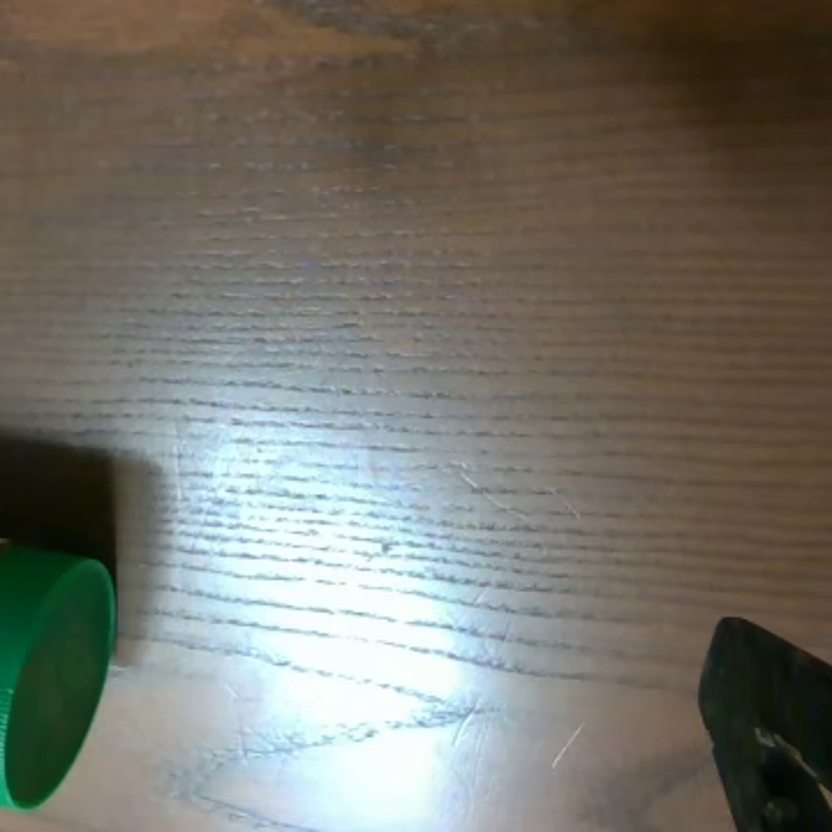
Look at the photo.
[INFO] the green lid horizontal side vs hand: left
